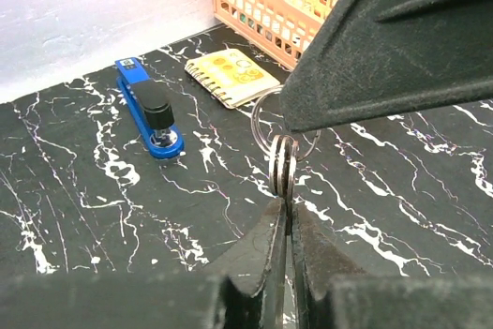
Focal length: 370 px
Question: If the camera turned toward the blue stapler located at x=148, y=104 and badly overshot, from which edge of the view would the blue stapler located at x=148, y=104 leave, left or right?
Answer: right

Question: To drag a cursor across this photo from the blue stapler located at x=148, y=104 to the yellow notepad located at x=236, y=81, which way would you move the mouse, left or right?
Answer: right

